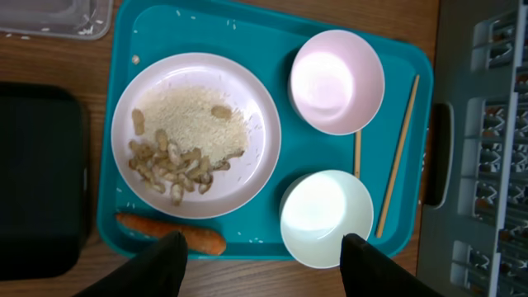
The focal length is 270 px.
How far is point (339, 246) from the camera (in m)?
0.35
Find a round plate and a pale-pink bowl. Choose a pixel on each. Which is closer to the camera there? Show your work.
Round plate: pixel (208, 70), depth: about 30.8 cm
Pale-pink bowl: pixel (336, 77), depth: about 35.1 cm
Depths: 30.8 < 35.1
Answer: round plate
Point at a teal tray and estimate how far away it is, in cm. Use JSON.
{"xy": [166, 28], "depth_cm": 30.2}
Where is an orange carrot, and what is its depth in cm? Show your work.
Position in the image: (206, 242)
Edges: (116, 216), (225, 246)
Size in the image = sqrt((225 - 116)^2 + (246 - 216)^2) = 113 px
Actual size: about 12.7 cm
Distance = focal length * actual size / size in the image = 270 * 12.7 / 113 = 30.3 cm
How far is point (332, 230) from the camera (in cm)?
36.4
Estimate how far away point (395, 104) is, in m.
0.38
